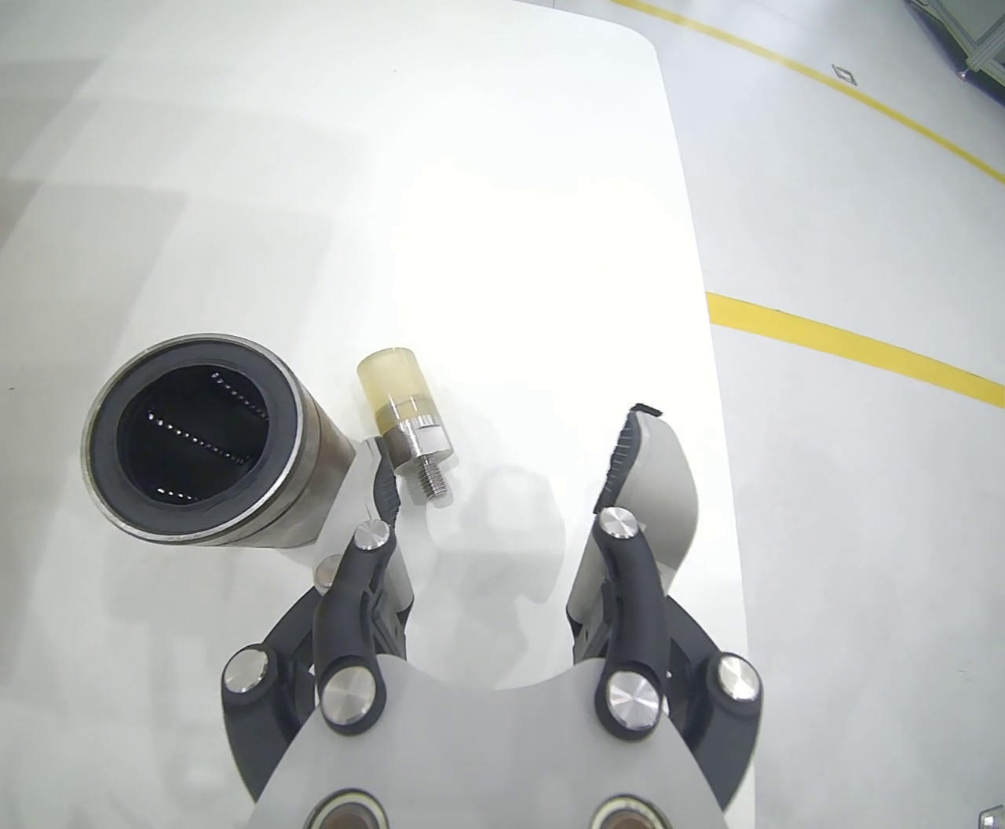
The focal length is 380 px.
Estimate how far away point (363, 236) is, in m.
0.191
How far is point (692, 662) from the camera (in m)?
0.069
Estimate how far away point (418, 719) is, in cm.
5.8
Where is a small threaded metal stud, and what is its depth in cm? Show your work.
Pixel: (403, 416)
Edges: (380, 351), (440, 500)
Span in pixels = sqrt((440 - 380)^2 + (500 - 351)^2) = 161 px
Actual span: about 6.7 cm
Distance = focal length * actual span / span in pixels = 380 * 6.7 / 161 = 15.8 cm
